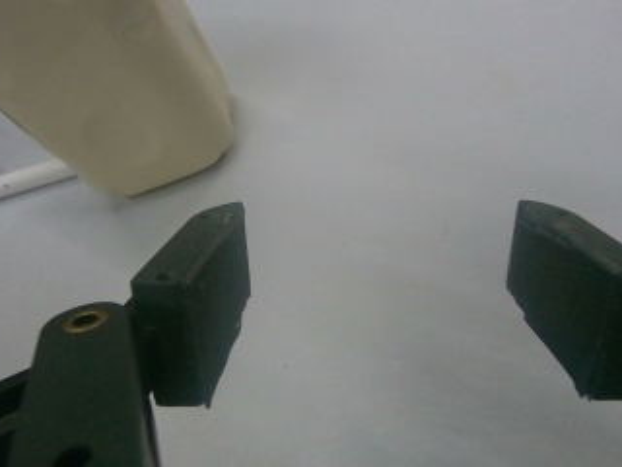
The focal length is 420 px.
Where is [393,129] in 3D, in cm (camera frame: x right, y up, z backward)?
(4.2, 5.3, -21.1)

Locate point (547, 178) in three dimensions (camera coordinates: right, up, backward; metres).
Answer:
(0.099, 0.023, -0.169)

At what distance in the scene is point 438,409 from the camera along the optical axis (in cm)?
13.4

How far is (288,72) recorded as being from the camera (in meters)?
0.264

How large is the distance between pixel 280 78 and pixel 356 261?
0.144 metres

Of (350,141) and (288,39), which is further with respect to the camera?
(288,39)

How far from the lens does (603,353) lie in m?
0.069

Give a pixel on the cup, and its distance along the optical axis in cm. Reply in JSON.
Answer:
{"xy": [103, 88], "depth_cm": 18.1}

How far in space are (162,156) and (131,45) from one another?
5.6cm

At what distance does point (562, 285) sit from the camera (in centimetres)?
7.9

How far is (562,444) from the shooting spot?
11.8 cm

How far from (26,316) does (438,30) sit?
26.7 cm

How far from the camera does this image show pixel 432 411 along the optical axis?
0.134m

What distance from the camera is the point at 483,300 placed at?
5.87 inches

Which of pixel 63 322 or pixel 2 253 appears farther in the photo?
pixel 2 253

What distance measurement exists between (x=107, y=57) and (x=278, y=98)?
10.2 centimetres

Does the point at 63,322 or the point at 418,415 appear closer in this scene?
the point at 63,322

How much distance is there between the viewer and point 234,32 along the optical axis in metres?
0.313
